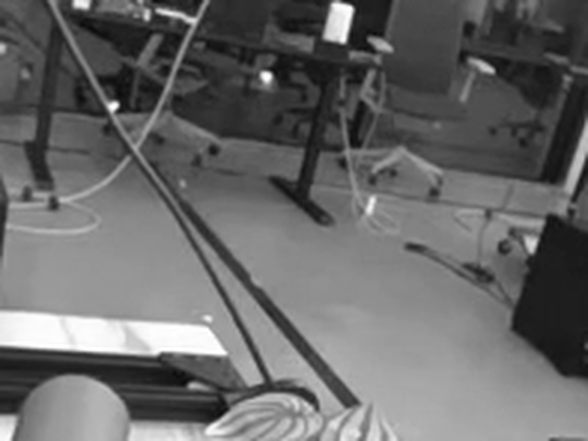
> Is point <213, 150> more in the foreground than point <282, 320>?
no
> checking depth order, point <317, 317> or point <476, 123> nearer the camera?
point <317, 317>
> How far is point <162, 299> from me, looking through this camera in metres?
3.13
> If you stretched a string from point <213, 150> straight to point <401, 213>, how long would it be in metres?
1.01
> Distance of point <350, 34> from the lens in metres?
4.69
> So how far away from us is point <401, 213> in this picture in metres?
5.08
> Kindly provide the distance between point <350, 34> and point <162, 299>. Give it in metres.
2.03
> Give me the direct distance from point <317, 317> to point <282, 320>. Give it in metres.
0.34
